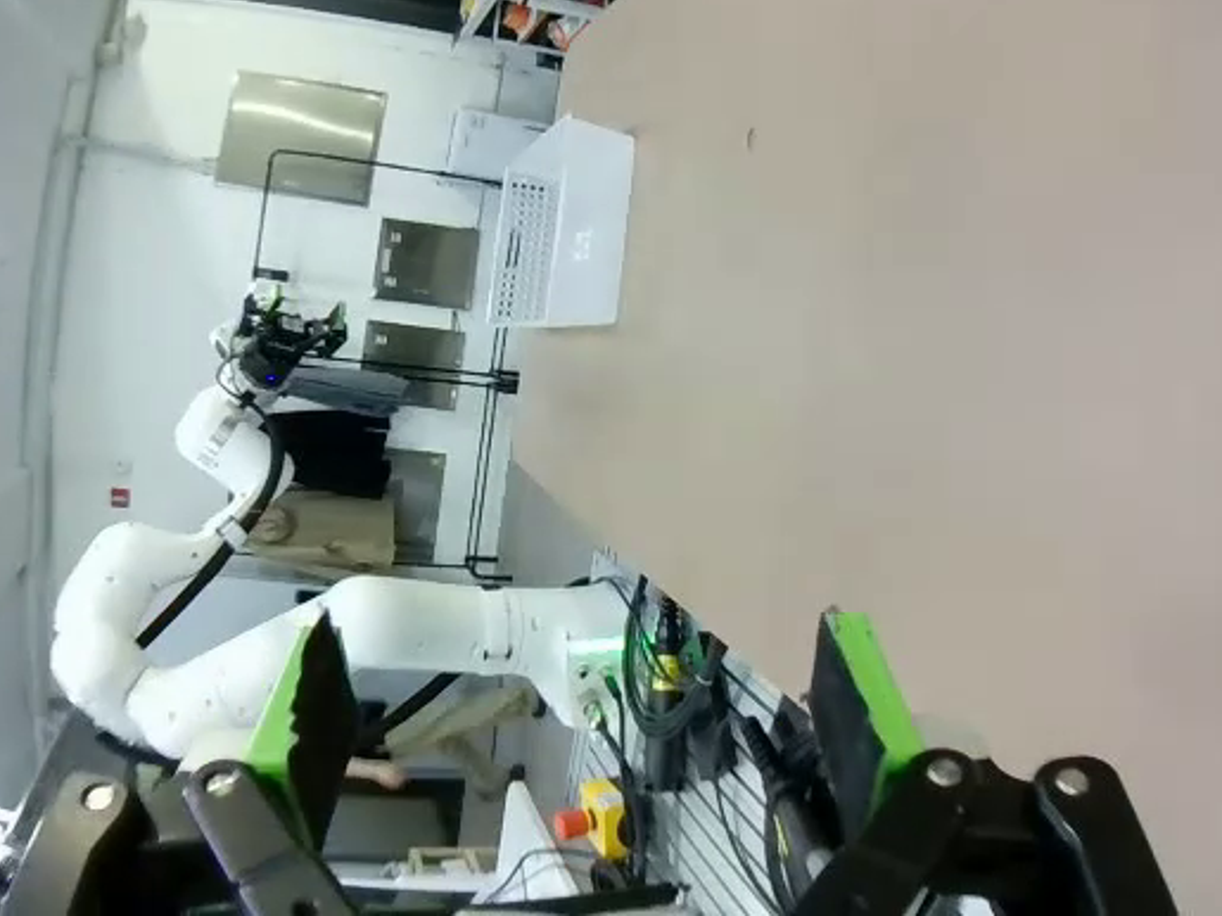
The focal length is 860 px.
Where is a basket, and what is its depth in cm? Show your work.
Location: (565, 224)
Opposite edges: (550, 325), (573, 120)
Span in the image = sqrt((573 - 550)^2 + (325 - 120)^2) = 206 px
True span: about 19.9 cm
Depth = focal length * true span / span in the image = 860 * 19.9 / 206 = 83.1 cm
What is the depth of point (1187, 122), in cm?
26.3
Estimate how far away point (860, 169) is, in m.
0.478
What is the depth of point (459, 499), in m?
4.193
